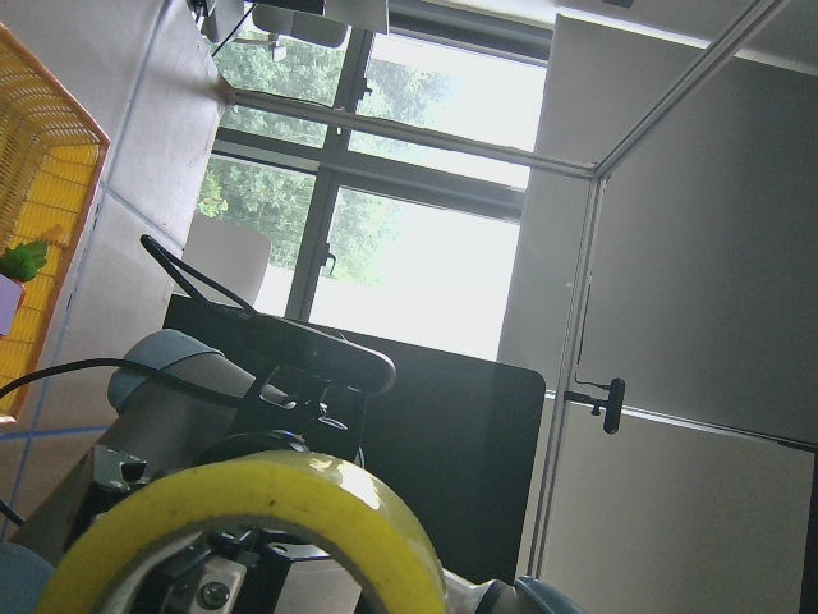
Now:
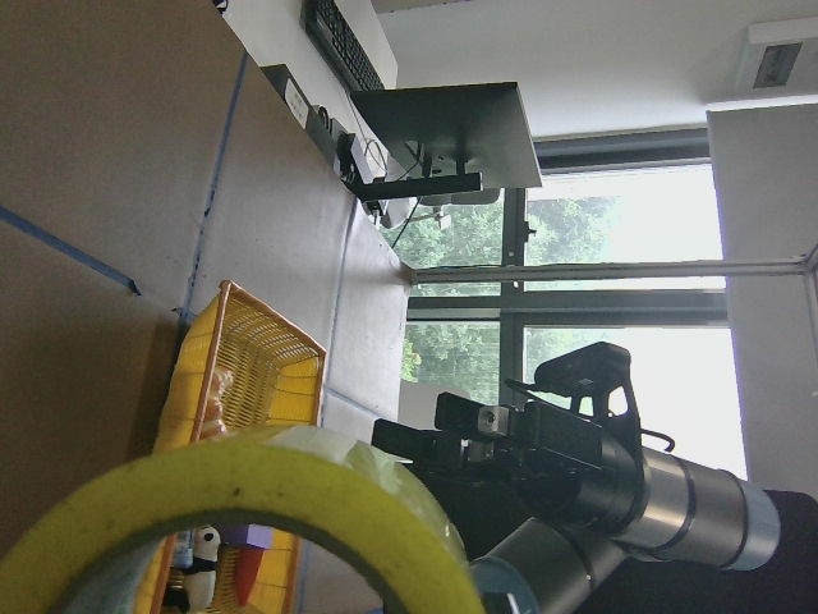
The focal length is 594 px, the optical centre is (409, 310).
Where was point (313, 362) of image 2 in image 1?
[92, 150]
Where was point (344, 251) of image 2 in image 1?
[152, 37]
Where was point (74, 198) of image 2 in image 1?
out of view
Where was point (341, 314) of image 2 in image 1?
[138, 109]
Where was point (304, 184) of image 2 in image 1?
out of view
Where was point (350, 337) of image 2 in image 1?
[145, 139]
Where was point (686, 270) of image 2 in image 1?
[498, 155]
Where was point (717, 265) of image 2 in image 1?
[526, 155]
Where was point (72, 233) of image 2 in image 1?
out of view
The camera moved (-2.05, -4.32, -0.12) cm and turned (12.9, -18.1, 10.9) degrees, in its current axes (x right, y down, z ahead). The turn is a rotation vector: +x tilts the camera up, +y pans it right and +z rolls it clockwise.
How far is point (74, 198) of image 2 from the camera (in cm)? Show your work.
Same point in image 1: out of view, so can't triangulate
Depth ≈ 57.3 cm
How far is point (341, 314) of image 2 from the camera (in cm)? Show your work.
Same point in image 1: (138, 109)
Lens distortion: small
Without the rotation = (138, 109) rotated by (-12.9, 18.1, -10.9) degrees = (331, 292)
Disparity in y = 292 − 314 = -22 px
Pixels from centre = 292 − 310 = -18 px
Depth = (focal length × move down − pixels from centre × move ahead) ÷ disparity = (594 × (-4.32) − (-18) × (-0.12)) ÷ (-22) = (-2566.08 − 2.16) ÷ (-22) = -2568.24 ÷ (-22) = 116.7 cm
